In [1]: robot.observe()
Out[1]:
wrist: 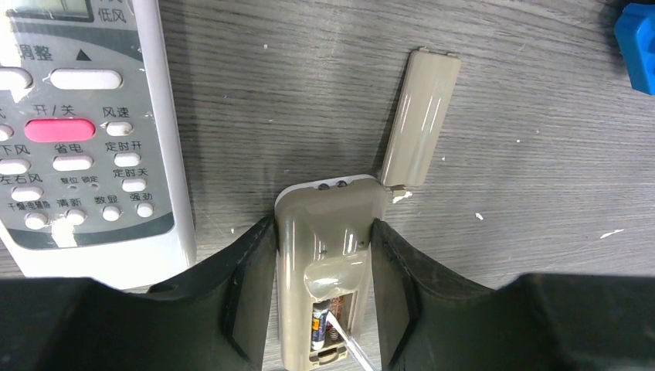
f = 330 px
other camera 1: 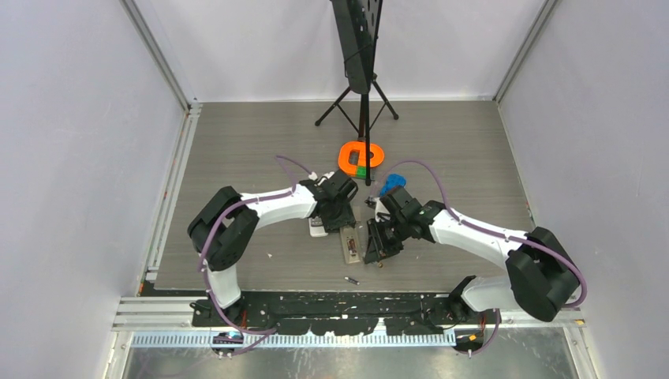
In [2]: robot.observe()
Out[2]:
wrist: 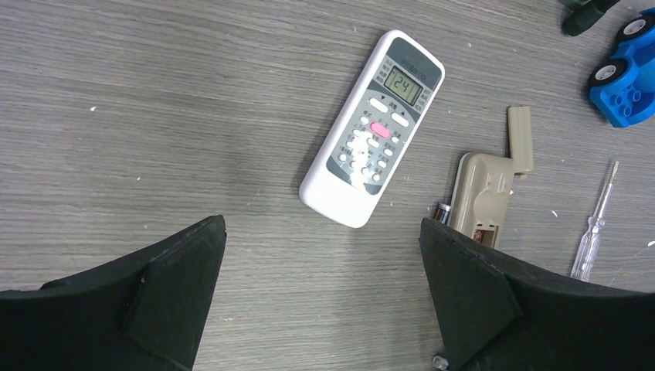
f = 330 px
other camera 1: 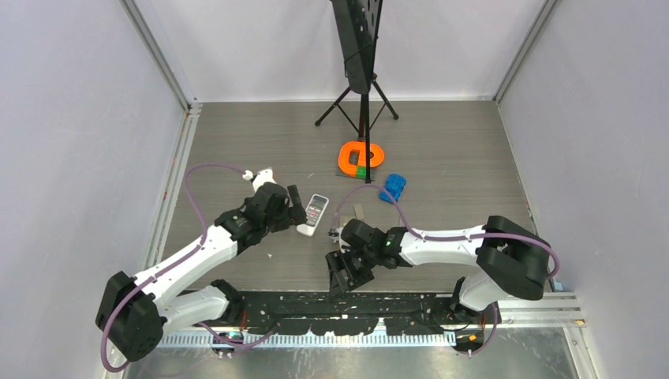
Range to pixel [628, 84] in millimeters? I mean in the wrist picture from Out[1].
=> 173 mm
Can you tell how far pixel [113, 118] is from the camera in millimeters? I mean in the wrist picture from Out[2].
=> 192 mm
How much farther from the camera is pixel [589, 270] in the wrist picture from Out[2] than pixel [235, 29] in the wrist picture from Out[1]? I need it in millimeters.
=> 247 mm
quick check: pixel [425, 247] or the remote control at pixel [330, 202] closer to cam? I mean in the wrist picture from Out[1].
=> The remote control at pixel [330, 202]
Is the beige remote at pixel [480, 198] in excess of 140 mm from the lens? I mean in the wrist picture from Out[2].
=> Yes
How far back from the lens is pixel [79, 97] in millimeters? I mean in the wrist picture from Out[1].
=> 83 mm
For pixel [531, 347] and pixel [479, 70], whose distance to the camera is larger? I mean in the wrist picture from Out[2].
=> Pixel [479, 70]
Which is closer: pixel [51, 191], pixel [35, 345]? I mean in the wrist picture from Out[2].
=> Pixel [35, 345]
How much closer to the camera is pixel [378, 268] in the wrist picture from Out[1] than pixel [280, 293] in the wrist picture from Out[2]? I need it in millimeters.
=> 123 mm
